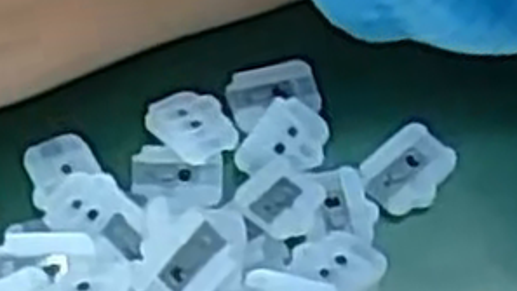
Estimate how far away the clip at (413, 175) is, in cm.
28.3
